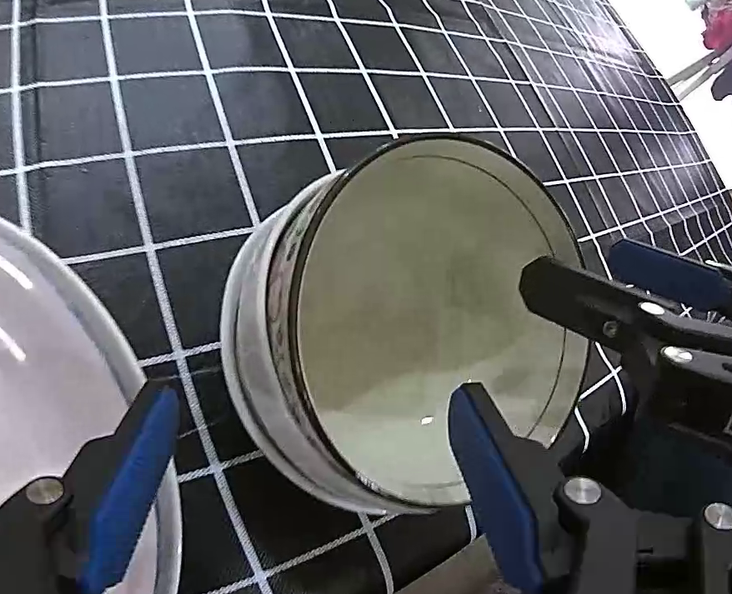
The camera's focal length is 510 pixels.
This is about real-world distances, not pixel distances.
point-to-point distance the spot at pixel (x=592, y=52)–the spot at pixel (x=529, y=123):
25 cm
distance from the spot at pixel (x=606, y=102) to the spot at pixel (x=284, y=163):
40 cm
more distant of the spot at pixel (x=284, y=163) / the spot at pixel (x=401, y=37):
The spot at pixel (x=401, y=37)
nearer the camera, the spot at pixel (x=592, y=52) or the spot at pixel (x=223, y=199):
The spot at pixel (x=223, y=199)
